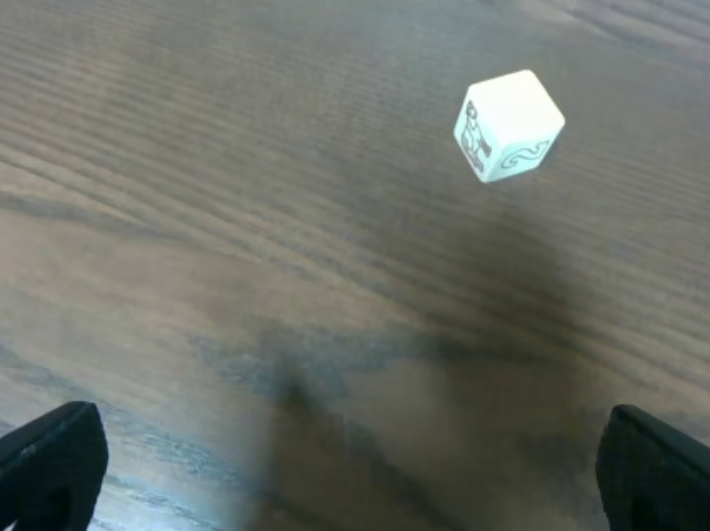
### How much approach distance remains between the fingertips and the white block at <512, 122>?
approximately 137 mm

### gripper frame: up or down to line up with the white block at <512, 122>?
up

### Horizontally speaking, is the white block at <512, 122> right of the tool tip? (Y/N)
Y

